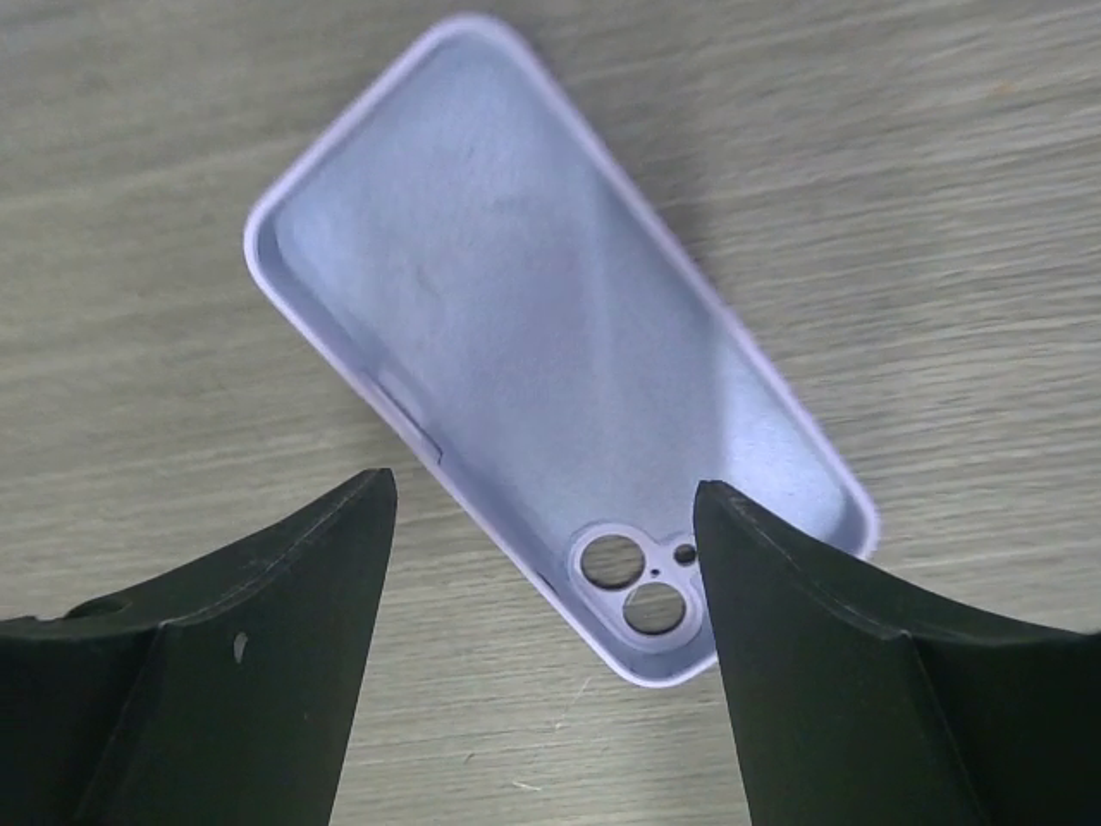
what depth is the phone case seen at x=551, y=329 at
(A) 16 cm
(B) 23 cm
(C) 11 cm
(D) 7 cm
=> A
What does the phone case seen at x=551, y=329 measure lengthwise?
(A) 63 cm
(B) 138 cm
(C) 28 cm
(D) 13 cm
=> D
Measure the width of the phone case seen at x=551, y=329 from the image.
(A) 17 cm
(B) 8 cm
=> B
